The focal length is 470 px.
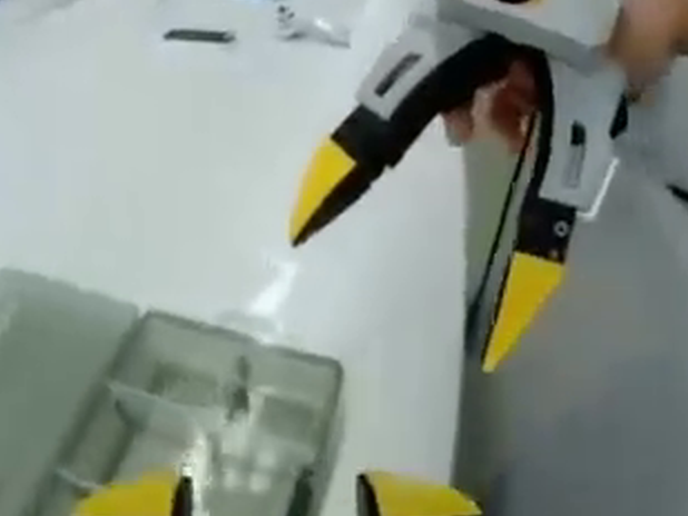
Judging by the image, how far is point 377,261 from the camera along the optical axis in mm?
370

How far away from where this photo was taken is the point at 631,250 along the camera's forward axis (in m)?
0.242

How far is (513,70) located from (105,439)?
11.16 inches

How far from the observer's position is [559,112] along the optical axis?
0.554 ft

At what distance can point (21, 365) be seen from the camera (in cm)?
24.0

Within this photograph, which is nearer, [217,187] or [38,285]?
[38,285]

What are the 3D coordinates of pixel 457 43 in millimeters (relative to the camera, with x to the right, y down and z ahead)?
(53, -94, 190)

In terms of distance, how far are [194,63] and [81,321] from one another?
0.458 m

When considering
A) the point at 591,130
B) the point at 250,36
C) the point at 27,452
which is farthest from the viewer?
the point at 250,36

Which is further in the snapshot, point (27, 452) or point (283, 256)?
point (283, 256)

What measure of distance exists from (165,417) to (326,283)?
0.161 m

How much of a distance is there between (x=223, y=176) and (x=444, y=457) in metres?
0.301

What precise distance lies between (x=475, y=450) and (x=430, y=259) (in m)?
0.158

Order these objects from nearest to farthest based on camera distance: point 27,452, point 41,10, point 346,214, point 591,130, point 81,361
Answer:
point 591,130 < point 27,452 < point 81,361 < point 346,214 < point 41,10

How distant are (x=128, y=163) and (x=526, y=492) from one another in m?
0.431

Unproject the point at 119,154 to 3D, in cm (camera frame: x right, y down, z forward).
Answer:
(-22.1, -10.6, 42.7)

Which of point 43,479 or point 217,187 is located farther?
point 217,187

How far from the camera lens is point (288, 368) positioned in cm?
25.3

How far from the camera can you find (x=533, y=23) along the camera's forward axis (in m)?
0.152

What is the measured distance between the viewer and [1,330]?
9.82 inches

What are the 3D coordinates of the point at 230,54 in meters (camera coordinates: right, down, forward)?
(-0.155, -0.297, 0.627)

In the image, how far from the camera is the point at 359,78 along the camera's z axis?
607mm

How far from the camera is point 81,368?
0.807 ft
